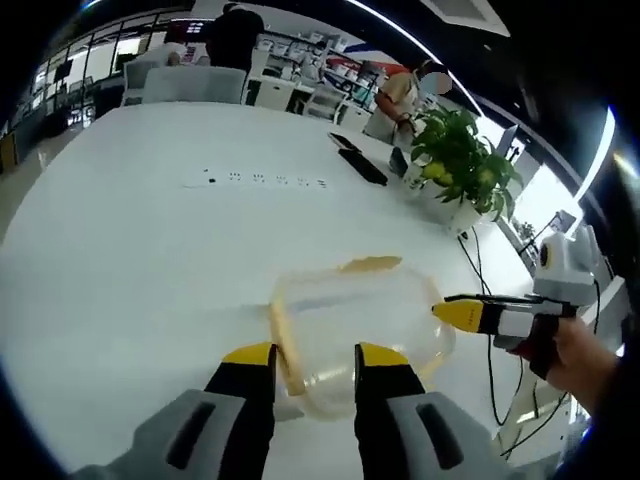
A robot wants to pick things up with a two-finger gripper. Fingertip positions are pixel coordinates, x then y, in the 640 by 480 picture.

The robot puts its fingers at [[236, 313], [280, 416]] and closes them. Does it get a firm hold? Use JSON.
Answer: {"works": false, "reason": "slips"}

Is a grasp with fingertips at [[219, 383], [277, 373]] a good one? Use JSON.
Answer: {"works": false, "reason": "finger_hits_object"}

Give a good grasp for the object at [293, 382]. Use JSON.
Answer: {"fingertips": [[256, 360], [297, 351]]}

